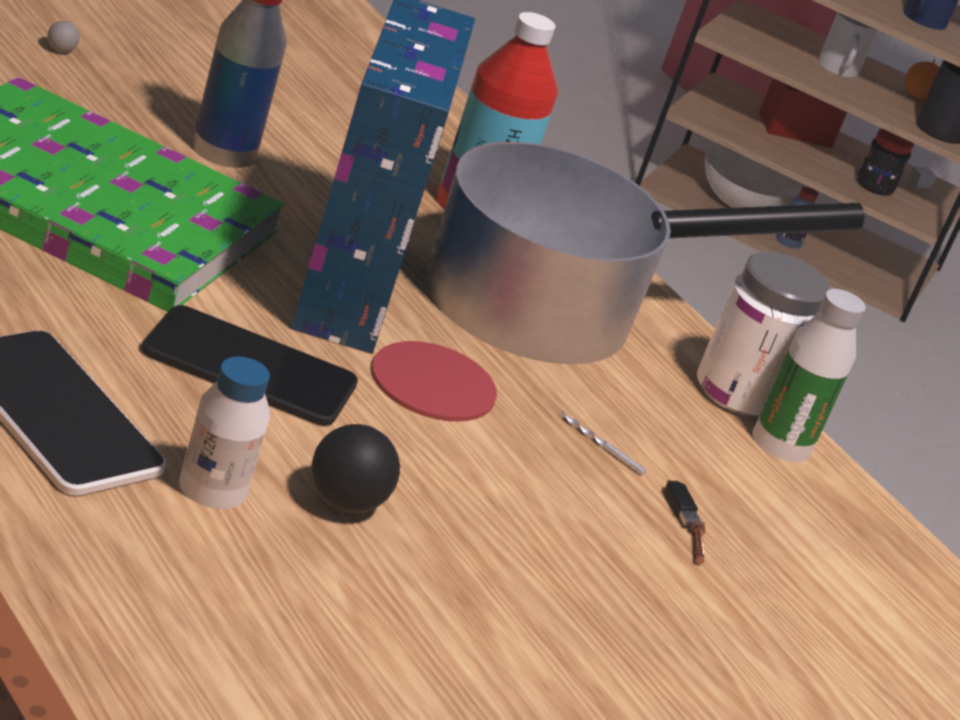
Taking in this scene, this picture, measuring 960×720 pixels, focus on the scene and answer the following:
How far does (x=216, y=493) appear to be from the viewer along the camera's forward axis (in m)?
1.29

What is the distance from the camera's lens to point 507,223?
1.67m

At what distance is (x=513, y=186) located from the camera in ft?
5.43

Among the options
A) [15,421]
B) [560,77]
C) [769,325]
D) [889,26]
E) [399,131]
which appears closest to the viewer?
[15,421]

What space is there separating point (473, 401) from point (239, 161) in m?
0.33

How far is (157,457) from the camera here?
1307 mm

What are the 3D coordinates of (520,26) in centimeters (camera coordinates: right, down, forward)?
(3.2, -26.3, 163.7)

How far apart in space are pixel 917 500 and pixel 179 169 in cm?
168.8

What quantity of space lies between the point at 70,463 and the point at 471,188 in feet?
1.54

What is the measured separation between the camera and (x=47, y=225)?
147.3cm

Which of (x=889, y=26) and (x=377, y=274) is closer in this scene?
(x=377, y=274)

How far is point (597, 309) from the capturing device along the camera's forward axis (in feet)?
5.05

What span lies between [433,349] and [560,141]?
2.18 meters

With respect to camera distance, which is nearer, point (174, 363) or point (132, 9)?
point (174, 363)

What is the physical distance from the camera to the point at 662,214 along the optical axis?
160.1 cm

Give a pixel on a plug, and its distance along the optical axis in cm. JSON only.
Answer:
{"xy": [681, 502], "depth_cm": 143.3}

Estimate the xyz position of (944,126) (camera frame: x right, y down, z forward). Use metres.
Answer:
(0.744, -0.374, 3.329)

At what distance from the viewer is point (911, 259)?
3.64 metres
